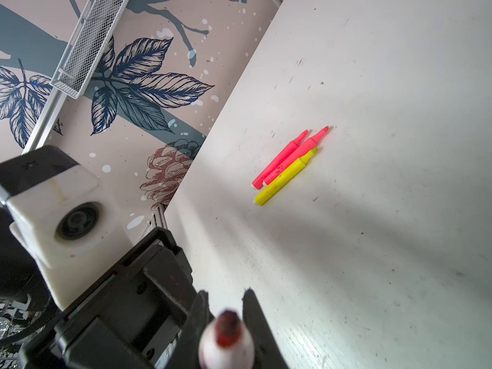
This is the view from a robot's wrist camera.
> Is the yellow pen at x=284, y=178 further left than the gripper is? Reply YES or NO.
NO
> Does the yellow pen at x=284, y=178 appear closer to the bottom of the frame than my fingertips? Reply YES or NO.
NO
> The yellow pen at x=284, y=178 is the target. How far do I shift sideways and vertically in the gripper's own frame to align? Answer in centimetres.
9.2 centimeters right, then 5.0 centimeters down
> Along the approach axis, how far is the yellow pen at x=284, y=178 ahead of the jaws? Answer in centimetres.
approx. 21.8 centimeters
